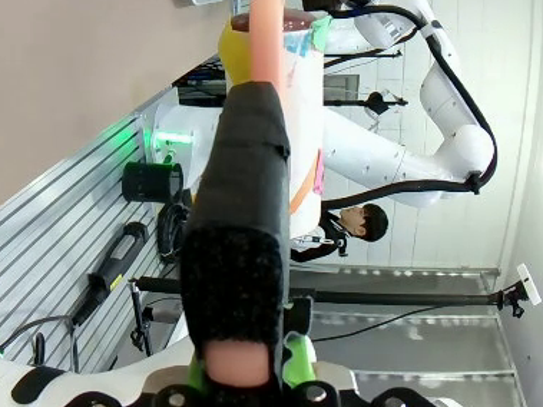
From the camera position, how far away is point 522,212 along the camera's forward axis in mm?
4095

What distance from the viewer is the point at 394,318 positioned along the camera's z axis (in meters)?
4.004

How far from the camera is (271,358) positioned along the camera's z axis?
98 mm

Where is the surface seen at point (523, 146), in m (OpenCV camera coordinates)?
(2.127, -0.438, 4.015)

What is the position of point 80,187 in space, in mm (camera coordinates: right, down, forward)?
(-308, -25, 805)

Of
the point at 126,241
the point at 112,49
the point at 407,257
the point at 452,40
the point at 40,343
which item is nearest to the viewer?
the point at 112,49

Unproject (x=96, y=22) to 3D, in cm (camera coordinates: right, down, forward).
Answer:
(-18.9, -19.8, 52.3)

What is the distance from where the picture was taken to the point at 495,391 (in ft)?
11.225

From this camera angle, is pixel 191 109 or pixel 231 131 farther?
pixel 191 109

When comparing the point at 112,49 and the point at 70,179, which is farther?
the point at 70,179

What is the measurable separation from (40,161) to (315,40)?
1.084 ft

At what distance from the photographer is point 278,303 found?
94mm

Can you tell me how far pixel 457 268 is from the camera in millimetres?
4589

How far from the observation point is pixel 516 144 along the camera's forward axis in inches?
158.44

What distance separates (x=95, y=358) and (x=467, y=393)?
3255 mm

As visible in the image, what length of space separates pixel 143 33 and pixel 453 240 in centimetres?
424.8

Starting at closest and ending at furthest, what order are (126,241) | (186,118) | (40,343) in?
(40,343) → (126,241) → (186,118)

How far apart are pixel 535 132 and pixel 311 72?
4222 mm

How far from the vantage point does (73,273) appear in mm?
781

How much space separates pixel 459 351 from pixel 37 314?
12.048ft

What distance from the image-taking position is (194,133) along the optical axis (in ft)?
3.582

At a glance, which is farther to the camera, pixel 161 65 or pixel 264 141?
pixel 161 65

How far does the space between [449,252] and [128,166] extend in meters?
4.057
